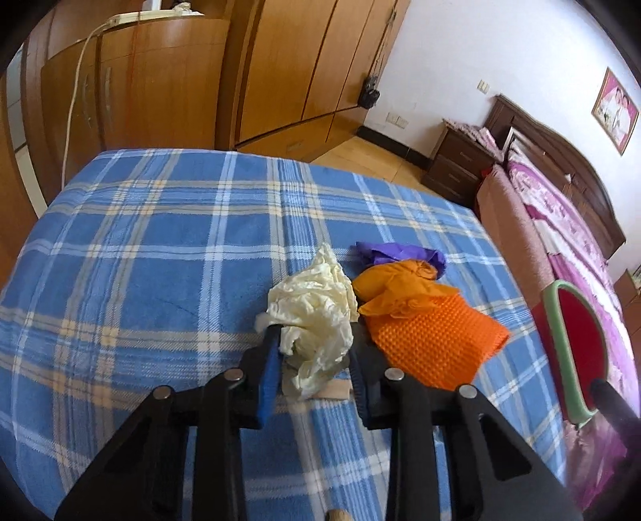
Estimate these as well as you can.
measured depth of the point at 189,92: 46 cm
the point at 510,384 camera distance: 15 cm
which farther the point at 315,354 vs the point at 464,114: the point at 464,114
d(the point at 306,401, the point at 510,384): 19 cm
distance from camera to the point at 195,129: 56 cm
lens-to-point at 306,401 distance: 12 cm
